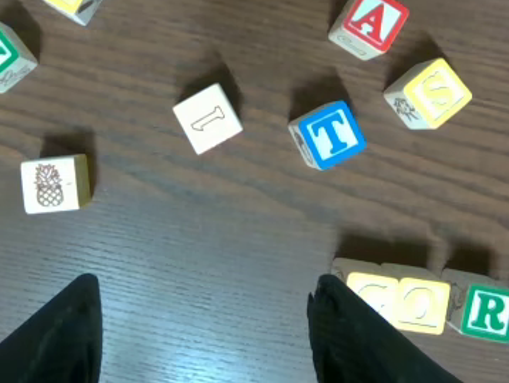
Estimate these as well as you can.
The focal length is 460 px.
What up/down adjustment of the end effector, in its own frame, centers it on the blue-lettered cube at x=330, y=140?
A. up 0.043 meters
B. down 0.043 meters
B.
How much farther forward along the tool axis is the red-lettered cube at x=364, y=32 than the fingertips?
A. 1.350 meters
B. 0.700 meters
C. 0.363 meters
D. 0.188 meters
D.
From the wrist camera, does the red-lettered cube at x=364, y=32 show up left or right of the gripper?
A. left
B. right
B.
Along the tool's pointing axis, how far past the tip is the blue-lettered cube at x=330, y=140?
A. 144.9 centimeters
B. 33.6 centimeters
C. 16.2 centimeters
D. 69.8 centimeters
C.
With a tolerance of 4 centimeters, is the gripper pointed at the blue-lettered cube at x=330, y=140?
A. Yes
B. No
B.
